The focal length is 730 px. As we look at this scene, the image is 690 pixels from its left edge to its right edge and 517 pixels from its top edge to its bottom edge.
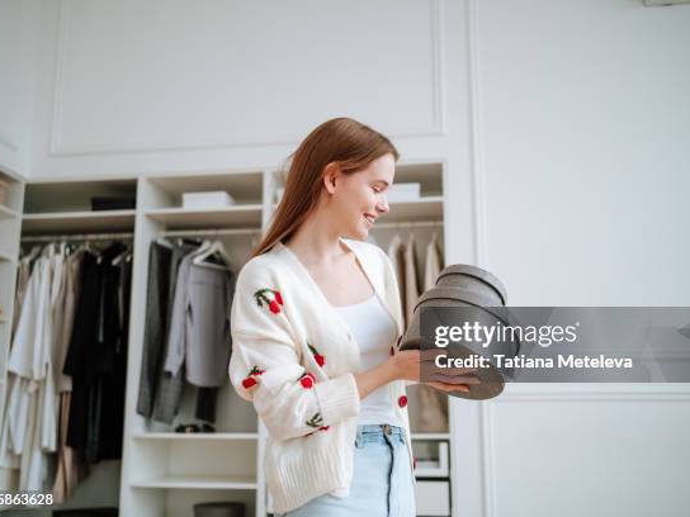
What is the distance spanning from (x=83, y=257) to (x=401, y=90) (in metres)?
1.82

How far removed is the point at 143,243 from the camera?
366 centimetres

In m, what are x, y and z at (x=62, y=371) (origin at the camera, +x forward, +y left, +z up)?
(3.52, 1.36, -0.55)

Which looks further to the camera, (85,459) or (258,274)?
(85,459)

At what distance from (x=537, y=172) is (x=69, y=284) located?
2387 millimetres

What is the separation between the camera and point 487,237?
3441 millimetres

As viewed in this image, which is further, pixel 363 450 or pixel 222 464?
pixel 222 464

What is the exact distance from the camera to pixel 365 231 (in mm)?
1335

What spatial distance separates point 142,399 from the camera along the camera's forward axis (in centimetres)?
345

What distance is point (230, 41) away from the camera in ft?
12.8

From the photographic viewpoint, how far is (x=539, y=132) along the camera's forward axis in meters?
3.53

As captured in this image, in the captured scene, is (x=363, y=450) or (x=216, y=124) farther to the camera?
(x=216, y=124)

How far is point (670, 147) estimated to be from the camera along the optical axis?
3439 mm

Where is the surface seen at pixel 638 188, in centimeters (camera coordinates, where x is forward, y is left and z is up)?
(342, -138, 33)

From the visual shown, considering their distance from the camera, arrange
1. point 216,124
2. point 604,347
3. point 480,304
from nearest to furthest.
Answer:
point 480,304 < point 604,347 < point 216,124

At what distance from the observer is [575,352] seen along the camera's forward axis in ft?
6.00

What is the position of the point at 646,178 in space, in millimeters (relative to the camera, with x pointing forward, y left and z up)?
(3430, -1421, 380)

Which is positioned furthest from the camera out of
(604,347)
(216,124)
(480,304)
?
(216,124)

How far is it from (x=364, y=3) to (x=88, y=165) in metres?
1.68

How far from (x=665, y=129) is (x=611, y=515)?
1.79 metres

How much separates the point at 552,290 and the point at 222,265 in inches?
64.9

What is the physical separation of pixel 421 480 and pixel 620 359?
1315mm

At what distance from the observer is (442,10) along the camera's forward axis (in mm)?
3721
